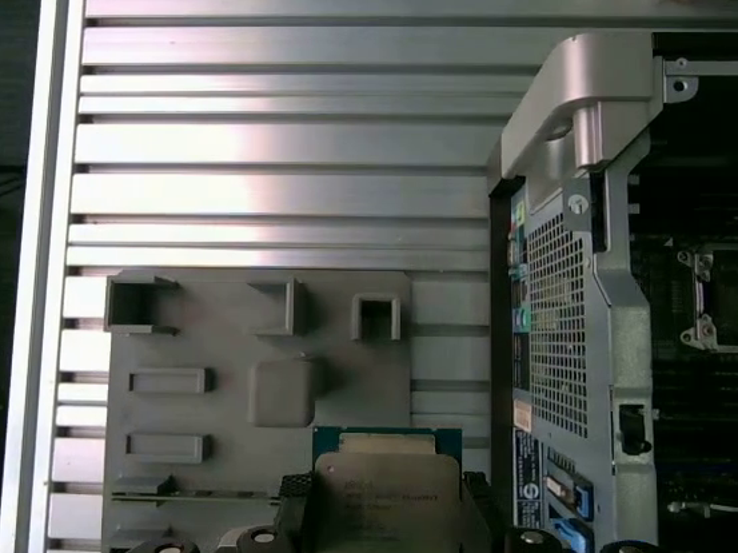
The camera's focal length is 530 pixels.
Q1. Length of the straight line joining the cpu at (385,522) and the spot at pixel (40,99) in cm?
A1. 42.6 centimetres

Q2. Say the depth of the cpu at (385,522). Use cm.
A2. 15.0 centimetres

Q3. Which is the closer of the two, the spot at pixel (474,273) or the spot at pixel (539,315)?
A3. the spot at pixel (539,315)

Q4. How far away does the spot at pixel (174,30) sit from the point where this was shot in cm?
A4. 41.7 centimetres

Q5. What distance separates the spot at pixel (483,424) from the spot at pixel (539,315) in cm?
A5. 10.9 centimetres

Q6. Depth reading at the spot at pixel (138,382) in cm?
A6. 36.7 centimetres

